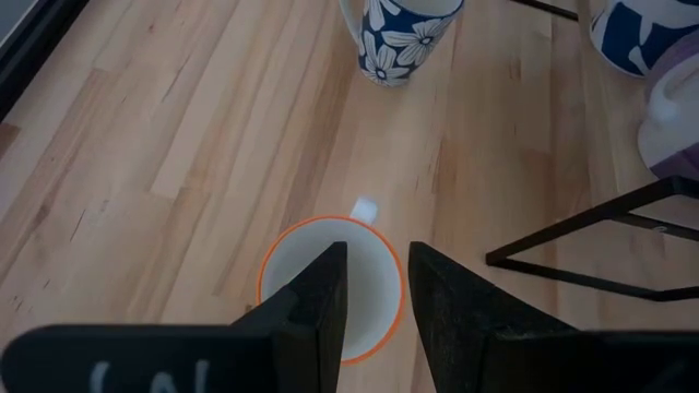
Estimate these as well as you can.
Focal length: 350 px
[request] From the tips of the fingers, how far forward along the approach axis is the blue mug at (399, 32) (m)?
[reply] about 0.249 m
[request] I want to know how far the orange-rimmed mug at (375, 272) is from the camera. Give it in m.
[reply] about 0.215 m
[request] Estimate the sideways and vertical offset of the handle at (663, 108) from the gripper's line of sight. Give it in m.
[reply] right by 0.167 m, up by 0.037 m
[request] Estimate the sideways and vertical offset of the blue mug at (399, 32) from the gripper's line of sight. Give it in m.
[reply] right by 0.031 m, up by 0.089 m
